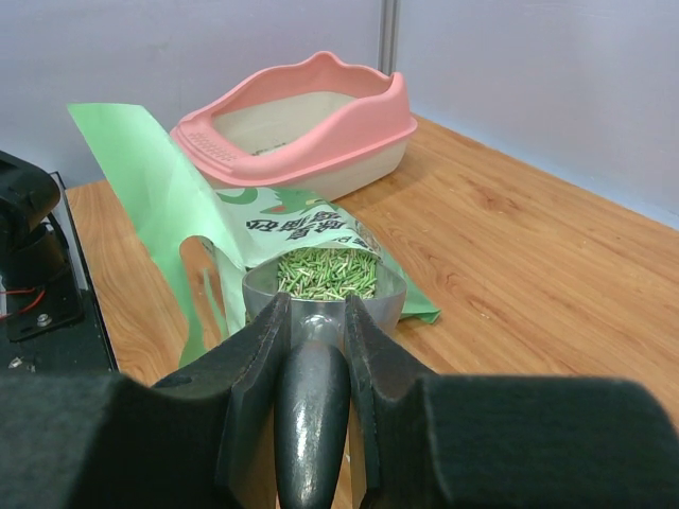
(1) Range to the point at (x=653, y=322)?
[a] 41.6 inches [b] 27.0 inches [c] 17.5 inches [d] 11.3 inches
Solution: c
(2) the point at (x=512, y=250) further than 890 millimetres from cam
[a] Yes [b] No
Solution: b
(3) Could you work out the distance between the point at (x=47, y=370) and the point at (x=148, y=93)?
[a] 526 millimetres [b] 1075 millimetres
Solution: a
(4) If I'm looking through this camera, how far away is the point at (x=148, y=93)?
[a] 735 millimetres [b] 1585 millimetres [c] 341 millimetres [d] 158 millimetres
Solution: a
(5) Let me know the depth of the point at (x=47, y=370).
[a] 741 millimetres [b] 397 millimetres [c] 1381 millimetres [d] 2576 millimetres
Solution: b
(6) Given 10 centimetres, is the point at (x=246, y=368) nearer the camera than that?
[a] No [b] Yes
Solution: b
